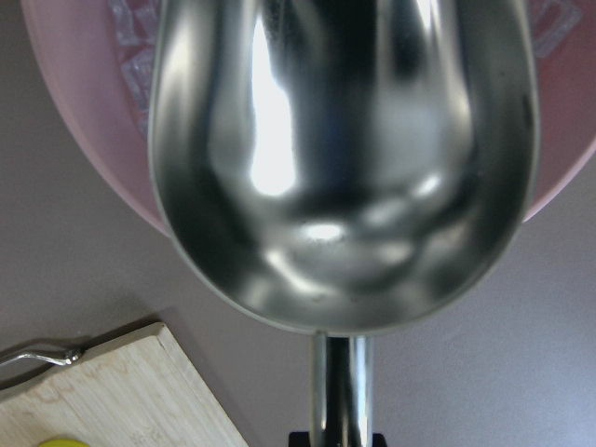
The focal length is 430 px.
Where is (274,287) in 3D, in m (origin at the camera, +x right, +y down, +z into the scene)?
(-0.007, 0.017, 0.114)

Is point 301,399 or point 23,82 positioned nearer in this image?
point 23,82

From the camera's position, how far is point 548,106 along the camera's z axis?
183mm

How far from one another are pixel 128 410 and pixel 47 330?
2.99 inches

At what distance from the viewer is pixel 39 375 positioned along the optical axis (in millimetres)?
292

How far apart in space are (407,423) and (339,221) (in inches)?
10.29

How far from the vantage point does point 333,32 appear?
4.59 inches

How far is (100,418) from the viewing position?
29.4 cm

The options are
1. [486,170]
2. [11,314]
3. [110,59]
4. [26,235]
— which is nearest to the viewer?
[486,170]

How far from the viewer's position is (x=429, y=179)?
0.116 meters

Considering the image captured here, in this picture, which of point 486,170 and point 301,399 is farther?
point 301,399

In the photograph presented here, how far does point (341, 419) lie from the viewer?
104 mm

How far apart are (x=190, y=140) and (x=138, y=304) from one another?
0.198 m

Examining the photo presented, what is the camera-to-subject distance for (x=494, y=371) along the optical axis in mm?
304

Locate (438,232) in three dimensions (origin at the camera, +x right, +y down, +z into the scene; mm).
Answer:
(37, 3, 114)

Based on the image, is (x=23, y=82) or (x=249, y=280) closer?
(x=249, y=280)

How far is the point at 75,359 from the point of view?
0.282 meters

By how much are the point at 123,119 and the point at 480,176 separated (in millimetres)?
137

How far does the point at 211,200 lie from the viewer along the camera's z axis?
0.117 meters

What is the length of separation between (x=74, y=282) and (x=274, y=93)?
0.218 meters

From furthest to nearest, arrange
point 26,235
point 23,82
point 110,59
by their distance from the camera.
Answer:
point 26,235 > point 23,82 > point 110,59

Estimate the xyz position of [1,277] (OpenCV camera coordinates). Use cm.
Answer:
(-18.9, 3.5, 27.2)

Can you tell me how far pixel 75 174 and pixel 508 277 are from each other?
0.273 metres
